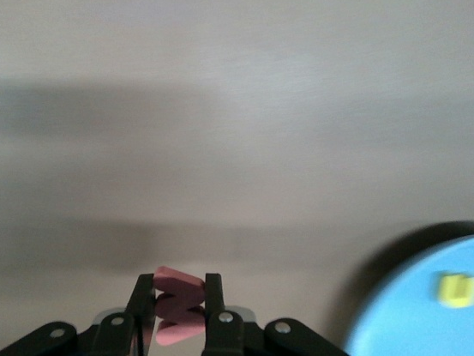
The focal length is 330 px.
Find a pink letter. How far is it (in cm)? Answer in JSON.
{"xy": [178, 306], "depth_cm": 14.3}
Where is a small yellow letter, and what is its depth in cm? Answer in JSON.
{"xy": [454, 288], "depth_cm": 22.8}
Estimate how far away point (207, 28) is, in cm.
19.6
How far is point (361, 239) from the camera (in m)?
0.231
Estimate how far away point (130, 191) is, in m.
0.213
